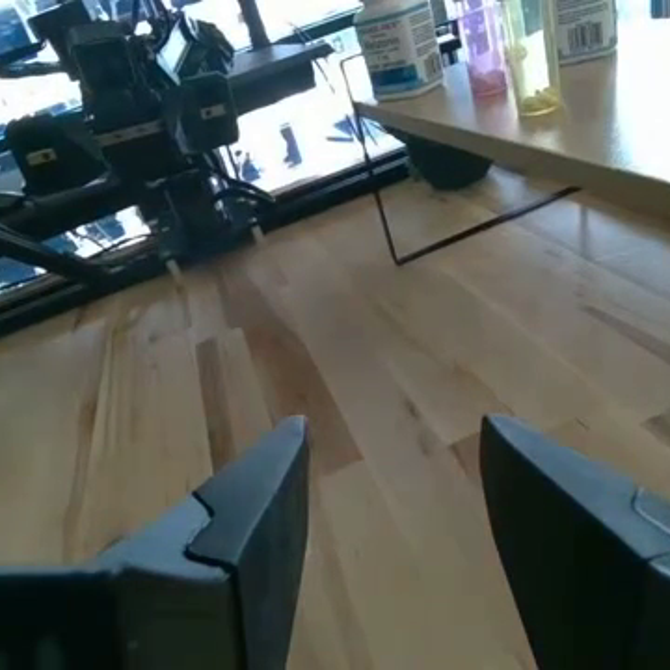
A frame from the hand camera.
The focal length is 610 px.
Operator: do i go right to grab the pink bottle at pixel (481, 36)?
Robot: Yes
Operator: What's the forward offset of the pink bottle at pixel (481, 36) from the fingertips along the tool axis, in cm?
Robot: Roughly 30.1 centimeters.
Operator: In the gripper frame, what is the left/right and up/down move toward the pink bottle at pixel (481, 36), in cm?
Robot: Right: 6.9 centimeters / up: 9.8 centimeters.
